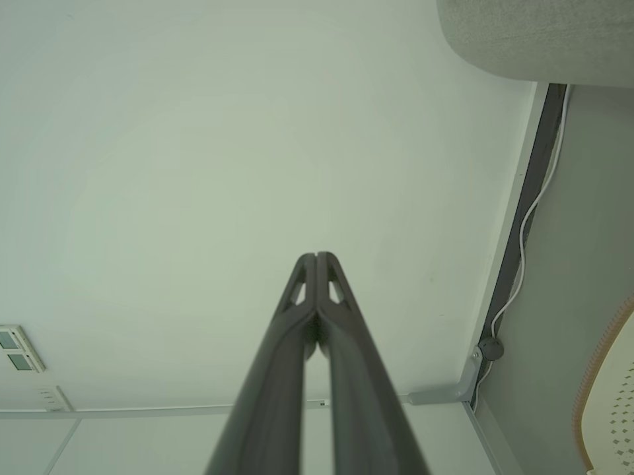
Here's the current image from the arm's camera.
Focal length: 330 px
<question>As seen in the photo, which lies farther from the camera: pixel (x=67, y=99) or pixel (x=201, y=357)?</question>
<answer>Pixel (x=201, y=357)</answer>
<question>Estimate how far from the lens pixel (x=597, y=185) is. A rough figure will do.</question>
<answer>~501 millimetres</answer>
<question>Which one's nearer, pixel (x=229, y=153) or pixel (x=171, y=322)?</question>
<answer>Pixel (x=229, y=153)</answer>
